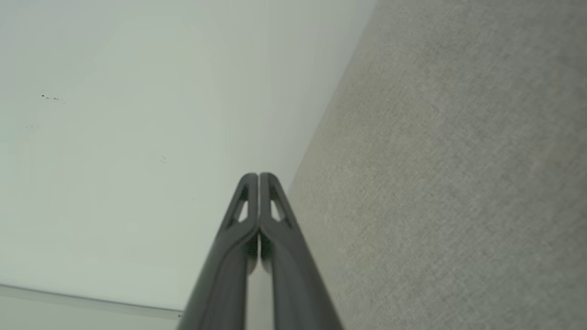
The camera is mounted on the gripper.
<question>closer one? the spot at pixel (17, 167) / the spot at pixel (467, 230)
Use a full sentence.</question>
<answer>Between the spot at pixel (467, 230) and the spot at pixel (17, 167), the nearer to the camera turns out to be the spot at pixel (467, 230).</answer>
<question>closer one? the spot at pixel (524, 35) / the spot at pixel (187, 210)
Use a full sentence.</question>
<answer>Between the spot at pixel (187, 210) and the spot at pixel (524, 35), the nearer to the camera turns out to be the spot at pixel (524, 35).</answer>
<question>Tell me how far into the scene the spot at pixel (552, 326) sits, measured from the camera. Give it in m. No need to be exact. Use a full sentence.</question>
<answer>The estimated depth of the spot at pixel (552, 326) from the camera is 0.13 m.</answer>
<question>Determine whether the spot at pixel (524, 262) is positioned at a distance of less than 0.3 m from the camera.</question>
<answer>Yes</answer>
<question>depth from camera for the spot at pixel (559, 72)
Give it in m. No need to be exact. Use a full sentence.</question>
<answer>Looking through the camera, the spot at pixel (559, 72) is about 0.15 m away.</answer>
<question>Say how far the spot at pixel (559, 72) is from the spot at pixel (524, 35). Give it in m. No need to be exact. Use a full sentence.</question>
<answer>Measured point to point, the spot at pixel (559, 72) and the spot at pixel (524, 35) are 0.03 m apart.</answer>
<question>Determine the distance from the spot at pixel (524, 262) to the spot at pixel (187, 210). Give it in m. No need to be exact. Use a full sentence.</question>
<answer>The segment joining the spot at pixel (524, 262) and the spot at pixel (187, 210) has a length of 0.75 m.</answer>
